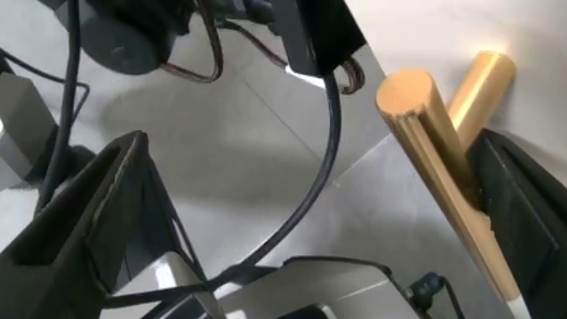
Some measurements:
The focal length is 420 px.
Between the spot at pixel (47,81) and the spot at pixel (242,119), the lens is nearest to the spot at pixel (47,81).
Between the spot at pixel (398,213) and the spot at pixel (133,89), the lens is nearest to the spot at pixel (133,89).
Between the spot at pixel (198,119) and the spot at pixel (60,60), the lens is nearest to the spot at pixel (60,60).
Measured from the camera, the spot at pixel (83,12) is 27.5 centimeters away.
